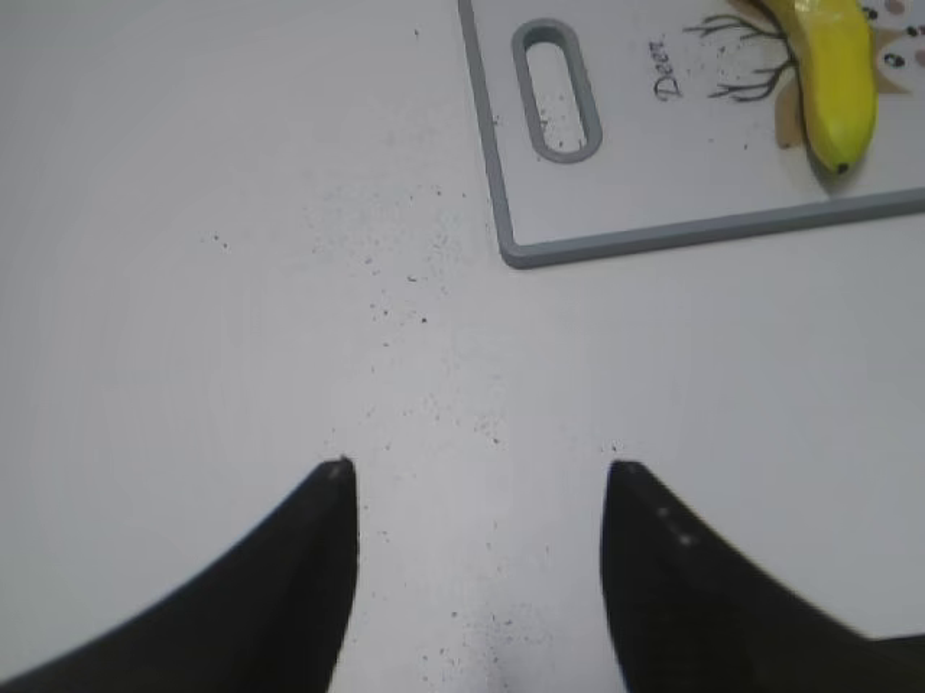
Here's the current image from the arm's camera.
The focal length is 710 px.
Question: From the fingertips, how far forward (along the gripper axis) is the grey-rimmed white cutting board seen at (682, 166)? (in cm) Tell me briefly.
Answer: Around 29.3 centimetres forward.

Question: Does the grey-rimmed white cutting board lie left or right of the jaws? Tell me briefly.
Answer: Right, I think.

Question: Would the jaws have to travel up or down in the wrist-cam image to be aimed directly at the grey-rimmed white cutting board? Tell me briefly.
Answer: The gripper should go up.

